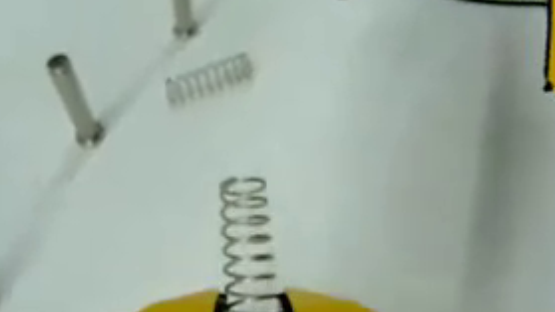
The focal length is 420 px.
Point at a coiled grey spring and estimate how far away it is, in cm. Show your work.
Location: (227, 74)
Edge pixels: (166, 94), (251, 66)
Apparent size = sqrt((251 - 166)^2 + (94 - 66)^2) = 89 px
Actual size ≈ 5.3 cm
Depth = focal length * actual size / apparent size = 420 * 5.3 / 89 = 25.0 cm
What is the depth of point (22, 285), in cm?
16.9
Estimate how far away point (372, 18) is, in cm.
29.5
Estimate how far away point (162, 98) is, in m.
0.25
